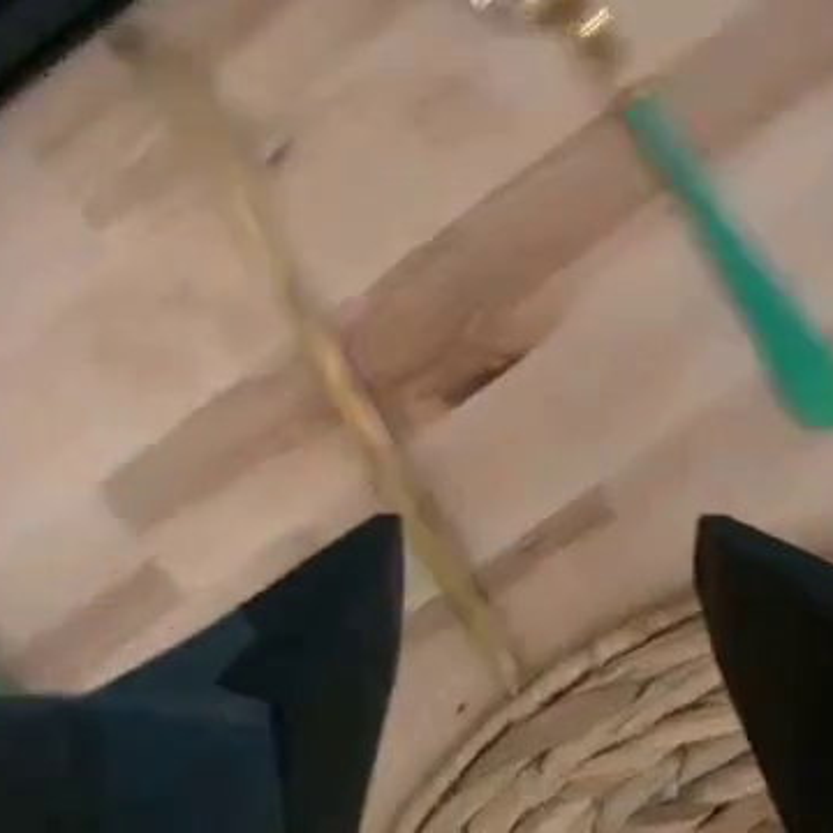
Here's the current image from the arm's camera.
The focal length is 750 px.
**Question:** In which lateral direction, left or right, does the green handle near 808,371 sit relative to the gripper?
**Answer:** Looks like right.

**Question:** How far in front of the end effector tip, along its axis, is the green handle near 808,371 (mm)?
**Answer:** 121 millimetres forward.

